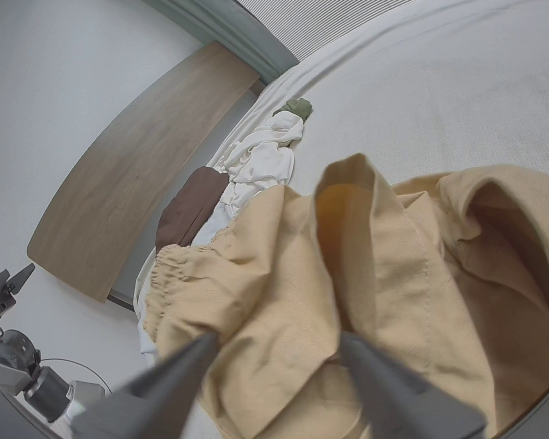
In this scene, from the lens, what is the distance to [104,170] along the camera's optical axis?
66.8cm

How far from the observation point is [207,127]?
37.39 inches

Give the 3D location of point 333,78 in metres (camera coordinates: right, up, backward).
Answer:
(0.136, 0.332, -0.412)

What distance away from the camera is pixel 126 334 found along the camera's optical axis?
712 millimetres

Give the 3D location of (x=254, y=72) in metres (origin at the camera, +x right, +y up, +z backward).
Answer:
(-0.129, 0.952, -1.151)

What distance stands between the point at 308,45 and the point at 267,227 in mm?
1326

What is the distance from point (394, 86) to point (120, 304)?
1.038 meters

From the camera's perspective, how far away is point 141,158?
2.501ft

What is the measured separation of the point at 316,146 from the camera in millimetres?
293

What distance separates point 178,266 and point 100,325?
964mm

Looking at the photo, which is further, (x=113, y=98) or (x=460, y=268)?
(x=113, y=98)

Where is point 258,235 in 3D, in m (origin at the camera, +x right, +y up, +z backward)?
(-0.011, -0.011, -0.141)

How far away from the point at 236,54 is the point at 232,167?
3.798 feet

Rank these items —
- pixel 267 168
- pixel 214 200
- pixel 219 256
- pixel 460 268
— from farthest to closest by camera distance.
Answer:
1. pixel 214 200
2. pixel 267 168
3. pixel 219 256
4. pixel 460 268

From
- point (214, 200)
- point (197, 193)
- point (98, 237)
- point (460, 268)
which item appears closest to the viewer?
point (460, 268)

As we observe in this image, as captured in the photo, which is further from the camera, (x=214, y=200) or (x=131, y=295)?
(x=131, y=295)

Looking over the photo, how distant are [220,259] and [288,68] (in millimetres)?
1337

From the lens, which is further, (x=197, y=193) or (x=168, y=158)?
(x=168, y=158)

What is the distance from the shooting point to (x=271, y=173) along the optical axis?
0.293 m

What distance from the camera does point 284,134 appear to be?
0.351 meters

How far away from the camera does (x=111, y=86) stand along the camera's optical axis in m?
0.717

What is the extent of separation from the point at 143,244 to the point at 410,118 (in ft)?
3.099

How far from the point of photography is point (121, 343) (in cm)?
68.5
